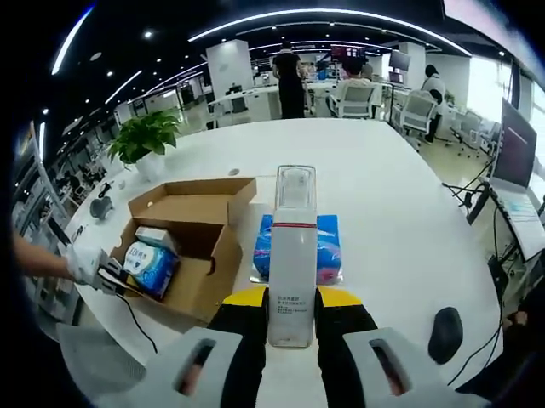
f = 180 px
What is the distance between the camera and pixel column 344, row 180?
46.5 cm

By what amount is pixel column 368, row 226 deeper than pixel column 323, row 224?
5.8 cm

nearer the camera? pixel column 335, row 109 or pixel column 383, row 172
pixel column 383, row 172

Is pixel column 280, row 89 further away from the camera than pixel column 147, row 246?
yes

